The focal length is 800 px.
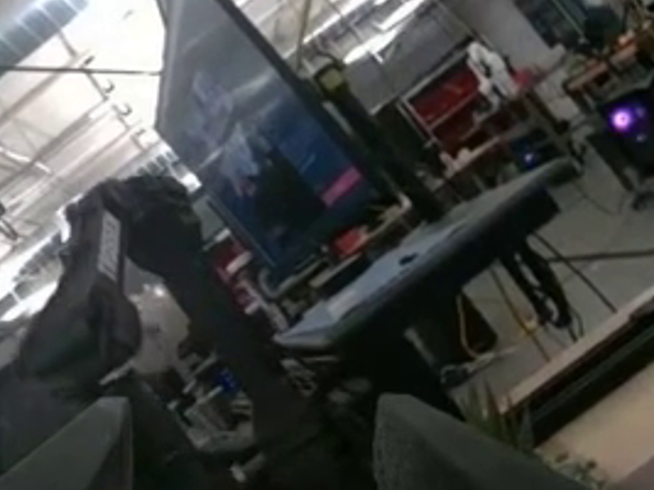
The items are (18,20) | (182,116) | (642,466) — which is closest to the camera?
(642,466)

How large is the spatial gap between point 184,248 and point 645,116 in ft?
14.45

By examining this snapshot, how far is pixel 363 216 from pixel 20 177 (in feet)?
12.79

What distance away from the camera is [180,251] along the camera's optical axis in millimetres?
737

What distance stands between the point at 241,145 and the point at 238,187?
130mm

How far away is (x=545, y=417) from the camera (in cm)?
77.8

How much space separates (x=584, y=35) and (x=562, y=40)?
123mm

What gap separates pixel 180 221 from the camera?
2.424 feet

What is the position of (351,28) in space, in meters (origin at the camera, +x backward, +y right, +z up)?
(-4.916, 0.123, 1.285)

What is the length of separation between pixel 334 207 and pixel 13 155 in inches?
152.91

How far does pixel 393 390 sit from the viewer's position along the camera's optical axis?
1.19 meters

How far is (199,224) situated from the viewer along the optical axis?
0.77 m

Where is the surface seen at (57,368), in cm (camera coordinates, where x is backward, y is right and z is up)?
(-50.0, -17.6, -8.1)

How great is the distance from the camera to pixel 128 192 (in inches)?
27.39

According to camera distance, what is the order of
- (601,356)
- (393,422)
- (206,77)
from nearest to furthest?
(393,422)
(601,356)
(206,77)

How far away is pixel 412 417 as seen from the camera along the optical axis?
0.323 ft

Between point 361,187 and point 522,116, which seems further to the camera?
point 522,116

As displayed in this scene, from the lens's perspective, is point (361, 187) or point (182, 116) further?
point (182, 116)

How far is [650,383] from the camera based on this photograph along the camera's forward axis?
0.75 meters

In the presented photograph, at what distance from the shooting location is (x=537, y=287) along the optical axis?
1.82 meters

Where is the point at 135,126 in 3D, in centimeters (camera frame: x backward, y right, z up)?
(-478.4, -116.7, 72.7)

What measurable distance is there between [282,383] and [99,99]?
14.259 feet

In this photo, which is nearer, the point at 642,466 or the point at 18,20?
the point at 642,466
